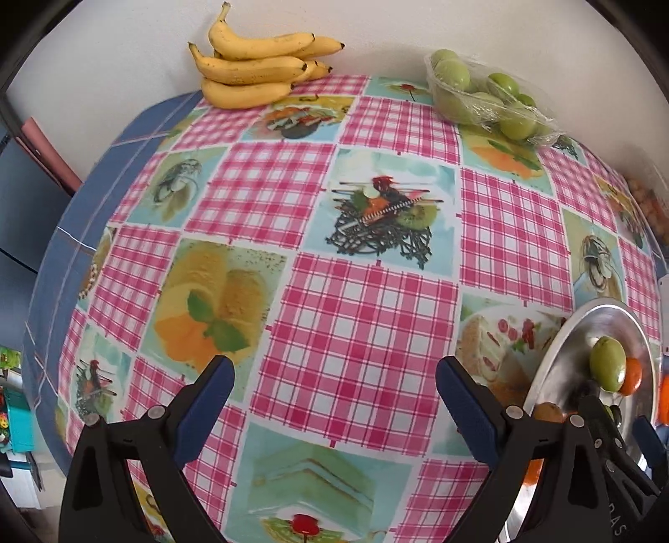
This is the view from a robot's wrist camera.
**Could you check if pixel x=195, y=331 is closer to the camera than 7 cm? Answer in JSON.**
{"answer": false}

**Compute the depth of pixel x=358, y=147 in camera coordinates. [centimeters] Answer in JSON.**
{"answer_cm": 22.7}

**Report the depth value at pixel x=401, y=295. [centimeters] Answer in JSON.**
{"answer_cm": 17.4}

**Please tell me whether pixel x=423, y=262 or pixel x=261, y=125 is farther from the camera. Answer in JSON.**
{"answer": "pixel x=261, y=125"}

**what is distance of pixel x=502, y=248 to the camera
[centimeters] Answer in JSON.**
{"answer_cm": 17.9}

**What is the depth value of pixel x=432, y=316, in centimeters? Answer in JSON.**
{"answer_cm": 16.7}

